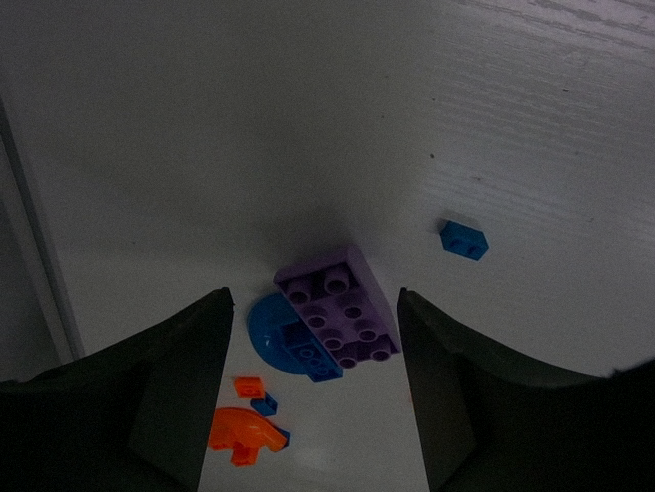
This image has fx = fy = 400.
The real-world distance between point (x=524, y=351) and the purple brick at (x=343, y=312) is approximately 11 cm.
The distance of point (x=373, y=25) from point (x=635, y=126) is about 9 cm.
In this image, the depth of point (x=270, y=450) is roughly 30 cm.
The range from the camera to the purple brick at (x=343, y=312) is 16 cm.
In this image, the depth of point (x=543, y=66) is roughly 12 cm.
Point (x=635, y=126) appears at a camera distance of 13 cm.
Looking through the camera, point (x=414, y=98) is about 13 cm away.
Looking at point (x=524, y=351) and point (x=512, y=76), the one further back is point (x=524, y=351).
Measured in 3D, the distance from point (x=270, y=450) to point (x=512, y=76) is 29 cm.
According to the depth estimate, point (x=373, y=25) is 11 cm from the camera.
